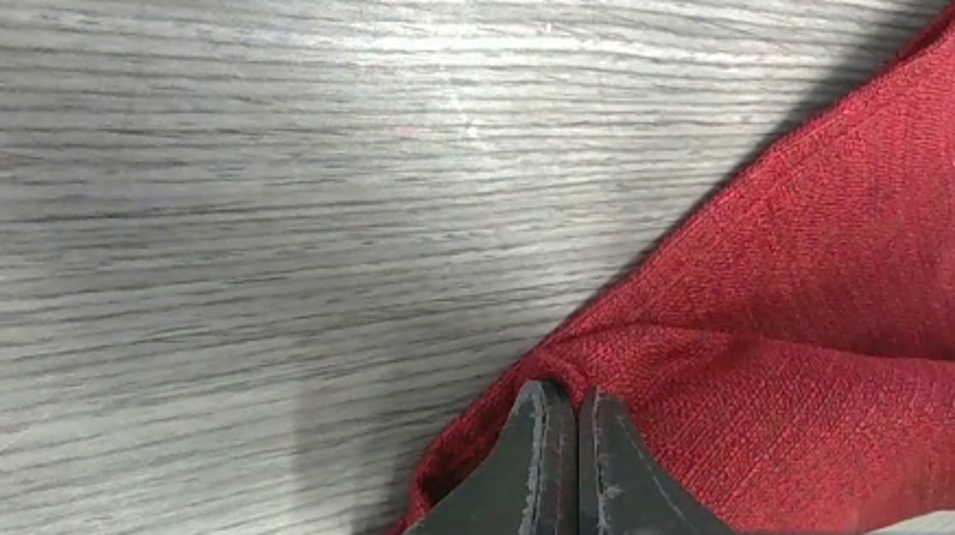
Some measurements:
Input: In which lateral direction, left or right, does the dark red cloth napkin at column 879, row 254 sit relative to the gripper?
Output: right
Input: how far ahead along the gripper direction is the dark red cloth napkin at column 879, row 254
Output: 5.2 centimeters
